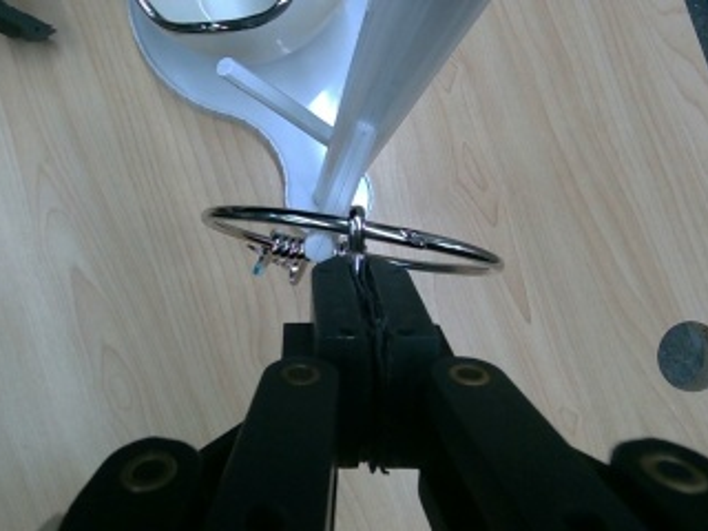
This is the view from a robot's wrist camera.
Prompt: How far back from the lens is pixel (198, 204)? (Unit: centimetres) Number only.
Response: 31.6

Prompt: How far back from the lens is pixel (529, 23)? (Unit: centimetres) Number only.
Response: 34.8

Prompt: Give the depth of pixel (5, 98) relative to the camera. (Unit: centimetres) Number only.
Response: 29.9

